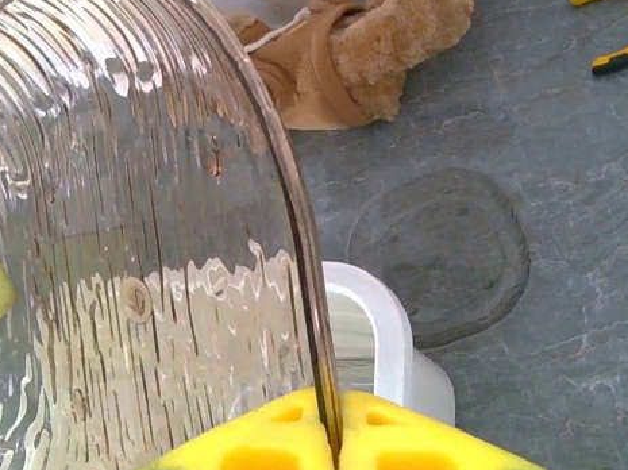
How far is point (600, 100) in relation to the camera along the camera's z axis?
1.328 feet

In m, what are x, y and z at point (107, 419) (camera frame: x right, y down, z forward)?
(-0.059, 0.052, 0.154)

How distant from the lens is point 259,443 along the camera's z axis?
0.073 m

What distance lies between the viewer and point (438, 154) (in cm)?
46.0

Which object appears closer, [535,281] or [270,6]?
[535,281]

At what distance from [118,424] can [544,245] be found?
0.333 metres

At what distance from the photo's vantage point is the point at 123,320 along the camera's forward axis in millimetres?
147

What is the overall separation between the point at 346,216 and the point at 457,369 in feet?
0.554

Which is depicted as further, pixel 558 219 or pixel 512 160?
pixel 512 160

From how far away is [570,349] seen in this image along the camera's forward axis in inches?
14.07

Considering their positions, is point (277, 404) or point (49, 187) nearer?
point (277, 404)

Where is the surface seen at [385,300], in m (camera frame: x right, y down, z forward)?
(0.033, 0.030, 0.244)

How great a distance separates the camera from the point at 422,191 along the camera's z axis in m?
0.444

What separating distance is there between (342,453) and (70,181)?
113 mm

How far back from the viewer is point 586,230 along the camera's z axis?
1.239 feet

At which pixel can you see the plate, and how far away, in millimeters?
(107,235), 146 millimeters

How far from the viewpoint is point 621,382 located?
1.100 feet

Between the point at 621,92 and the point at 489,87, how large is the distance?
4.21 inches
